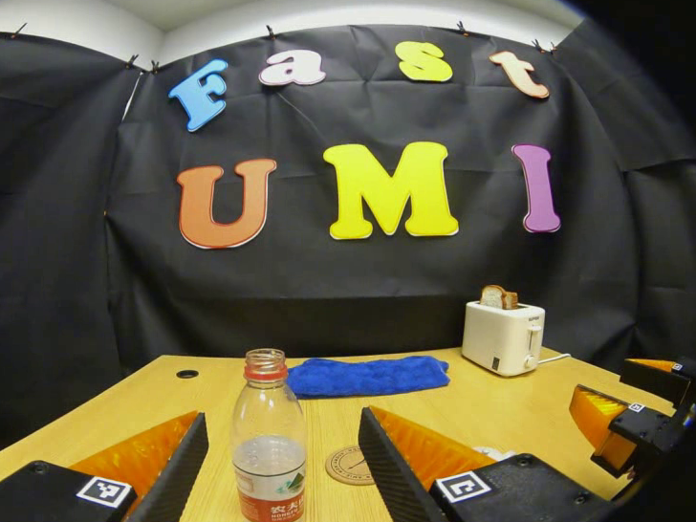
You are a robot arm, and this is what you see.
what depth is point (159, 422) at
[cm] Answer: Somewhere near 32.8 cm.
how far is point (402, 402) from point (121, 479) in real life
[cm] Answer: About 49.8 cm apart.
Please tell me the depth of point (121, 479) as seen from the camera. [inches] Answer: The depth is 2.2 in.
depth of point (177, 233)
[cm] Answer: The depth is 71.4 cm.
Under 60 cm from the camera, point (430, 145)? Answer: No
